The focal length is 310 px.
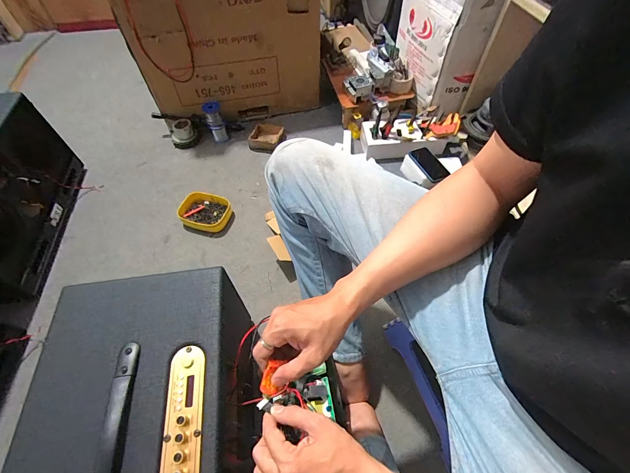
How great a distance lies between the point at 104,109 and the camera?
1.352m

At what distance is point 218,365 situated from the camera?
0.456m

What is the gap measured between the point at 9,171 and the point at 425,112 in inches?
49.61

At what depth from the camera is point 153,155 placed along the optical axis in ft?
3.674

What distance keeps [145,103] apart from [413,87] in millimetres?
1083

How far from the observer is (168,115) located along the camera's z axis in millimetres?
1132

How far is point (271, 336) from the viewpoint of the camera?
14.28 inches

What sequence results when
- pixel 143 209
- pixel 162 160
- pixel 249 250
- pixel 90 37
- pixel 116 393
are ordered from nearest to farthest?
pixel 116 393 < pixel 249 250 < pixel 143 209 < pixel 162 160 < pixel 90 37

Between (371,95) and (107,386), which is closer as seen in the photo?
(107,386)

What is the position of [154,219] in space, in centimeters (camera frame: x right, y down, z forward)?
(-50.4, -5.5, 96.4)

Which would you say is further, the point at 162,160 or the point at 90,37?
the point at 90,37

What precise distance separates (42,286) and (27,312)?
0.083m

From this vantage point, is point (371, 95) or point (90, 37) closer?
point (371, 95)

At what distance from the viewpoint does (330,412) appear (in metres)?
0.552

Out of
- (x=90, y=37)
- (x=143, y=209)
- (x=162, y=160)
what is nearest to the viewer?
(x=143, y=209)

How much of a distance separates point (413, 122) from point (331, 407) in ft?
3.004

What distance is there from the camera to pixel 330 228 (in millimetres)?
470

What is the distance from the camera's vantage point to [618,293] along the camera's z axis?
0.714 ft

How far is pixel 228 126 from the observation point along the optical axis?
1145mm

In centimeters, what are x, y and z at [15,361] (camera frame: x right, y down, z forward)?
(-69.3, 28.8, 70.9)

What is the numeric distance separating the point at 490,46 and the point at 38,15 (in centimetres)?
223.6

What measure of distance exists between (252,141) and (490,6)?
0.807 meters

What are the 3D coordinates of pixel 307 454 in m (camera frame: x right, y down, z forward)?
(-0.008, 0.223, 0.314)
